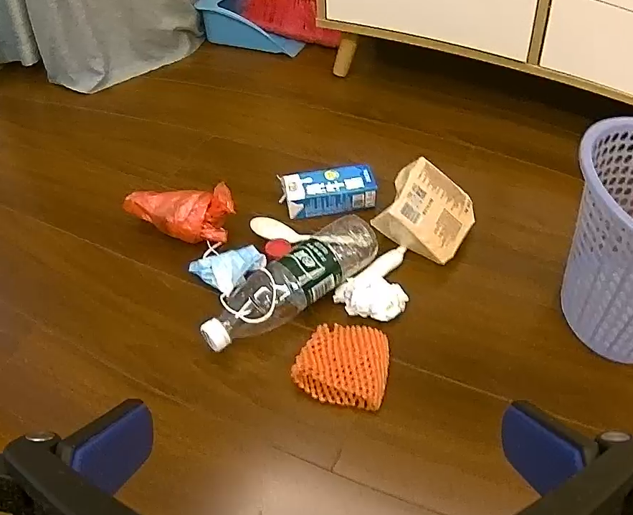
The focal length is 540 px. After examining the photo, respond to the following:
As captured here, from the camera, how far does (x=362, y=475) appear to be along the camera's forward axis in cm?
47.6

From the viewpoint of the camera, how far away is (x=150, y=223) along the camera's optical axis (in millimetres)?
729

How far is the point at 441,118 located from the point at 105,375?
67.3cm

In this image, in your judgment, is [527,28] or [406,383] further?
[527,28]

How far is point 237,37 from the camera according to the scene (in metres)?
1.097

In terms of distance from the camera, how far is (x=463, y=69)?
1015 mm

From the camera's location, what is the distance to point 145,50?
41.38 inches

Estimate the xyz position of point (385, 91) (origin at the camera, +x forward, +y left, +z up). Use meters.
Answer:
(0.955, -0.127, 0.311)

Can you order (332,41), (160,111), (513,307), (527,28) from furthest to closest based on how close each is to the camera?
(332,41)
(160,111)
(527,28)
(513,307)

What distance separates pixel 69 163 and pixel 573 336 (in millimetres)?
822

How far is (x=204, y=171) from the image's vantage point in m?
0.805

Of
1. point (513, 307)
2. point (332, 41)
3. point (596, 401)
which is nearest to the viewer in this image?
point (596, 401)

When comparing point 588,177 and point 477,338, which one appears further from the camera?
point 477,338

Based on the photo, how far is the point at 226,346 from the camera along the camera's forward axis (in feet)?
1.915

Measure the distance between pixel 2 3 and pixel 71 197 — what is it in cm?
64.5

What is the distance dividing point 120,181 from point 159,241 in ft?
0.562

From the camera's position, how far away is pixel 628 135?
52.3cm

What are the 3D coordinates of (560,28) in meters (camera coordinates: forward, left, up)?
(0.707, -0.375, 0.357)

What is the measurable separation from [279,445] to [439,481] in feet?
0.524

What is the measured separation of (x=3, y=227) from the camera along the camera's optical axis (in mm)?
744

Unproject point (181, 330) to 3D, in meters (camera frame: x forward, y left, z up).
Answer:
(0.601, 0.157, -0.084)

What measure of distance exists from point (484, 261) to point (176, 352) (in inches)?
15.48

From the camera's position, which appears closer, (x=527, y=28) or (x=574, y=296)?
(x=574, y=296)
